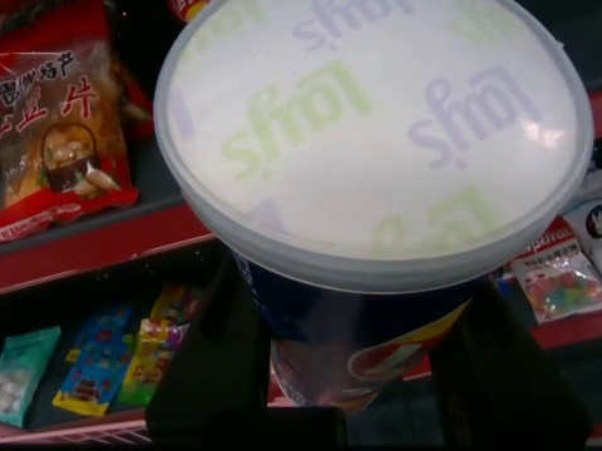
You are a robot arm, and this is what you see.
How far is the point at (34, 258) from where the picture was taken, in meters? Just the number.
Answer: 0.434
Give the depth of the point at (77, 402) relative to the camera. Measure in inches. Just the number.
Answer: 30.4
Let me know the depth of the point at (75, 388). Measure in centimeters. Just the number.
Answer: 78.2
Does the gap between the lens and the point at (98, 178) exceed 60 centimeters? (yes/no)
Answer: No
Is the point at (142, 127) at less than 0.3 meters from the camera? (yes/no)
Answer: No
